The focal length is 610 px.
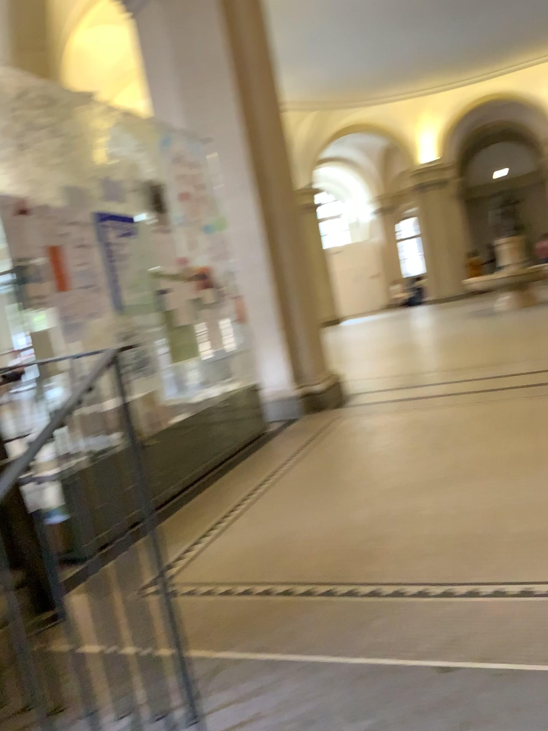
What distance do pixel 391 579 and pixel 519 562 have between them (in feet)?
1.45

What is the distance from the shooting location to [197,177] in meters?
4.68

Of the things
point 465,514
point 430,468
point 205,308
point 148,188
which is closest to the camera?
point 465,514

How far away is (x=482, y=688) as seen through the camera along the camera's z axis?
1.52 metres

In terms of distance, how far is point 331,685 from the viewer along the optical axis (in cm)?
163

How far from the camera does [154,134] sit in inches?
163

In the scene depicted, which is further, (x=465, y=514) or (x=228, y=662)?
(x=465, y=514)

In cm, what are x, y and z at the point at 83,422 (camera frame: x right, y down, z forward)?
(-106, 33, 336)

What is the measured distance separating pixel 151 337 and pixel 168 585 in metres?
1.91

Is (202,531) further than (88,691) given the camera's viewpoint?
Yes

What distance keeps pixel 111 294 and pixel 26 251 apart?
0.66 meters

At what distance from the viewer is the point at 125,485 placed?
3270 millimetres

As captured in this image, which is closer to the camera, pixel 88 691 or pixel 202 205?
pixel 88 691

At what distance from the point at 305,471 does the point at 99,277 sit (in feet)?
5.41

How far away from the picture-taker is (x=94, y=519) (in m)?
3.01

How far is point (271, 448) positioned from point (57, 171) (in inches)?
92.4

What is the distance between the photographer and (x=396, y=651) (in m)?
1.73

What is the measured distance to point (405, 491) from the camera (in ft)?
9.93

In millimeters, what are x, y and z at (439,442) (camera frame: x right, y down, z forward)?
(1009, 486, 3746)

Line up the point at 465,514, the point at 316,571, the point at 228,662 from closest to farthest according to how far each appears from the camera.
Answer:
the point at 228,662 → the point at 316,571 → the point at 465,514

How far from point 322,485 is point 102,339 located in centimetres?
142

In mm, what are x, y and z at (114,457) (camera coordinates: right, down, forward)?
(-850, 494, 3227)

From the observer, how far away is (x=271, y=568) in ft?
7.97
